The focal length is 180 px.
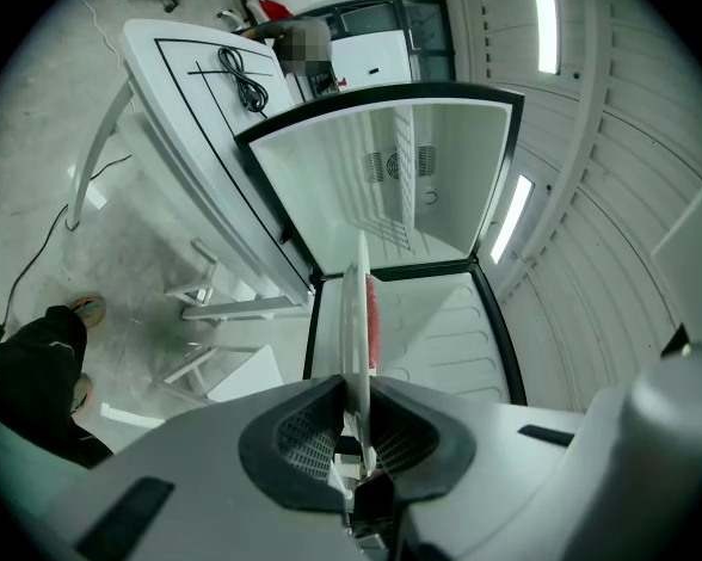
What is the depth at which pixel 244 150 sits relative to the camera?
0.240 m

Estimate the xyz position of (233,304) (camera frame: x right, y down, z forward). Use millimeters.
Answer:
(-473, 97, 653)

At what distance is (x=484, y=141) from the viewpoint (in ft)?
0.798

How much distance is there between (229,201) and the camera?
268 mm

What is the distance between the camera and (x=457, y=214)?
439 mm

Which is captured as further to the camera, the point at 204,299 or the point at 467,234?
the point at 204,299

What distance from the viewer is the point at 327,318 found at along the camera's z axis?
39.5cm

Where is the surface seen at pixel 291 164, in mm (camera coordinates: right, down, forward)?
(-157, -309, 422)

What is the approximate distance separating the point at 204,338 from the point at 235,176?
0.989m

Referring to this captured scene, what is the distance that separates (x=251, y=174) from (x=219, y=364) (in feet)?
3.510

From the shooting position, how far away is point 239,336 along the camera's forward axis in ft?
3.548

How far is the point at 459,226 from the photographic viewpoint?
0.446 m

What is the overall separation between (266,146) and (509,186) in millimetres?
3059

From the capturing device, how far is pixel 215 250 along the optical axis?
0.451m

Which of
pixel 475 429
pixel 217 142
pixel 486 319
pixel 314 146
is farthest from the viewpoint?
pixel 314 146

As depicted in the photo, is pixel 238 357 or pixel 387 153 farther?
pixel 238 357

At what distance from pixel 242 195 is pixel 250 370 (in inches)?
26.34

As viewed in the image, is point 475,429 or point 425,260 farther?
point 425,260

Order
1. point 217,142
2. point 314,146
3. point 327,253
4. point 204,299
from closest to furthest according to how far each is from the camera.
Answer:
point 217,142, point 314,146, point 327,253, point 204,299

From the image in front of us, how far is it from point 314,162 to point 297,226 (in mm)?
209

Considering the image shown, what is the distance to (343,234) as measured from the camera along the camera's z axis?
59.3cm

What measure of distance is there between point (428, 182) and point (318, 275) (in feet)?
1.414

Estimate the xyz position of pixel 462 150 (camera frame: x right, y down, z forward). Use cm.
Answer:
(25.4, -30.0, 32.5)
